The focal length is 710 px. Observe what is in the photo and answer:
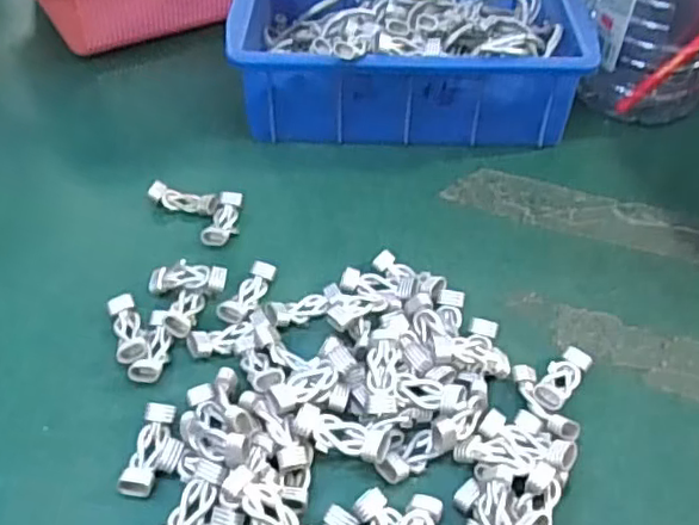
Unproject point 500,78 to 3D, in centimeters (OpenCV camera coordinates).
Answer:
(9.8, -12.0, 46.3)

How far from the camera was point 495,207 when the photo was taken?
459 mm

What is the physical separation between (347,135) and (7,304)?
24.3 cm

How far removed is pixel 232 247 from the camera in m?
0.430

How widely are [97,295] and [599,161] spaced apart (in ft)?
1.123

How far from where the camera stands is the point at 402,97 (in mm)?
476

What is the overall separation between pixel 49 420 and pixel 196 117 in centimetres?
25.8

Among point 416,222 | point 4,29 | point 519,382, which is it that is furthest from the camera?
point 4,29

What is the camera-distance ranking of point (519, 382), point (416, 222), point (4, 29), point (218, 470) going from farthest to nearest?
point (4, 29) > point (416, 222) > point (519, 382) > point (218, 470)

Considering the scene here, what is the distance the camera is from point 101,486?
0.325 m

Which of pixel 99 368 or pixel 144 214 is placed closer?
pixel 99 368

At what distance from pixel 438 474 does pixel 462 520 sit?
25mm

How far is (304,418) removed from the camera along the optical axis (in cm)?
33.0

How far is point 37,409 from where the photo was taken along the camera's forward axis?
354 mm

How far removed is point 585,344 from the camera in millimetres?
383

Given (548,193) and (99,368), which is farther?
(548,193)

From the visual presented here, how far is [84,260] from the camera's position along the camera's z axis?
0.423 metres

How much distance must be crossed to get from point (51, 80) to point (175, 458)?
0.371 meters

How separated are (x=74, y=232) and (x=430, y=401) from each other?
246 mm

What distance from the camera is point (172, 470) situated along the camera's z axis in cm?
32.5

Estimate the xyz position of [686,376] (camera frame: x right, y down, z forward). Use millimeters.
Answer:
(175, 59, 371)

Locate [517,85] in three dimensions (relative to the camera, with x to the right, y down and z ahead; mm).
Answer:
(110, -116, 466)

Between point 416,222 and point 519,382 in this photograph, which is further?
point 416,222
